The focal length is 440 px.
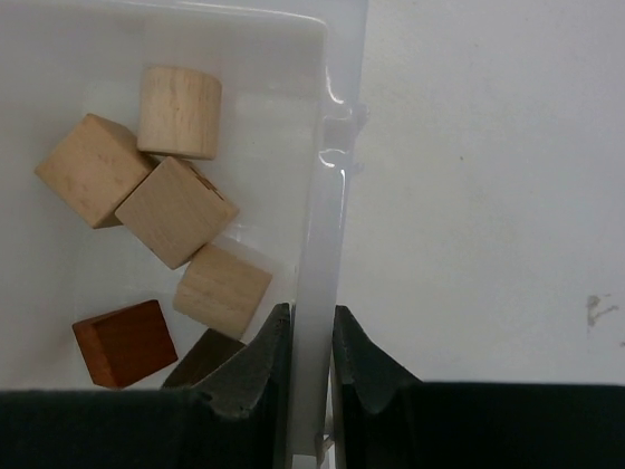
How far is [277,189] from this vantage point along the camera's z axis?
20.8 centimetres

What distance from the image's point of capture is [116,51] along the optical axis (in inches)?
6.68

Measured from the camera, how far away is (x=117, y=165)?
17.4 centimetres

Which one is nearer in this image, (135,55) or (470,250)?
(135,55)

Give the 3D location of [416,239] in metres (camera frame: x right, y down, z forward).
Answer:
(0.058, 0.003, 0.242)

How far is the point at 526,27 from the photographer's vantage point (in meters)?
0.237

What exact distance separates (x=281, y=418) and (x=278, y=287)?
0.393 feet

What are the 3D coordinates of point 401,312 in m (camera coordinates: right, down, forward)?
(0.050, 0.044, 0.245)

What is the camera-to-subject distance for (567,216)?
10.49 inches

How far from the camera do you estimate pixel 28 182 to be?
18.3 cm

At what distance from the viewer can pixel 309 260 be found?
124mm

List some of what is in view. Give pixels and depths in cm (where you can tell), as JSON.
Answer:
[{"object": "clear plastic tray", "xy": [330, 165]}, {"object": "pale round block", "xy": [180, 112], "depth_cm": 17.4}, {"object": "reddish-brown block", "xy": [124, 342], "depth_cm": 18.7}]

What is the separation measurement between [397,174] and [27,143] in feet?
0.558

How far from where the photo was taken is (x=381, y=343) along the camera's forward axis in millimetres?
244

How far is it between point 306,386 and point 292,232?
0.103 metres

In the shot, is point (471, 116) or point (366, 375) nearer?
point (366, 375)

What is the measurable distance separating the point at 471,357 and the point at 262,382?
0.217 m

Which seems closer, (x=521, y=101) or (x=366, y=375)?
(x=366, y=375)
